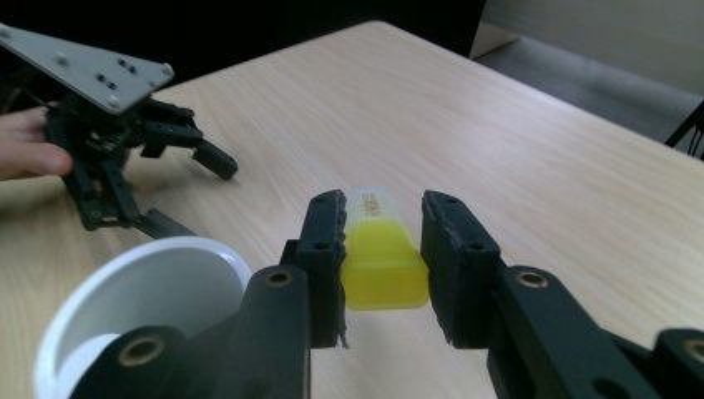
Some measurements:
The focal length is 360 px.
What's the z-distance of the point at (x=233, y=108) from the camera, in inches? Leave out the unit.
17.3
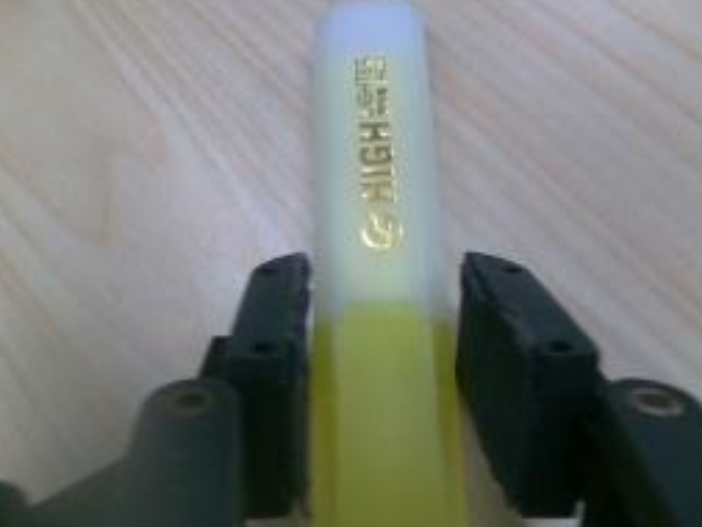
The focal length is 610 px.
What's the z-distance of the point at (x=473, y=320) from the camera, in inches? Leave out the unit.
3.5
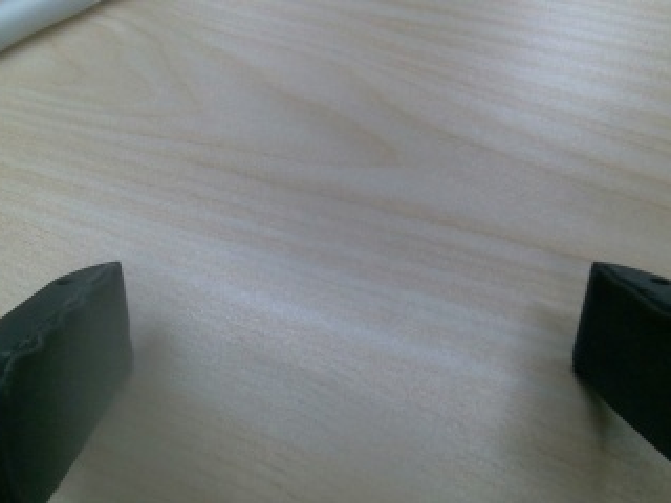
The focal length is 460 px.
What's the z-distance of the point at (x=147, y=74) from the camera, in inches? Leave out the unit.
5.2
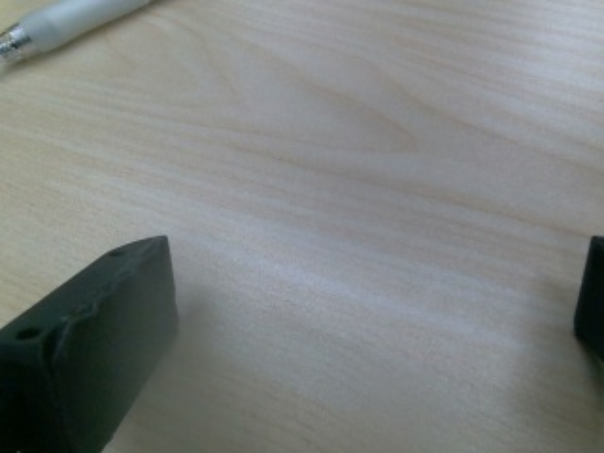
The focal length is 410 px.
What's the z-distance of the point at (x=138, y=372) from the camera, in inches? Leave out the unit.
2.9
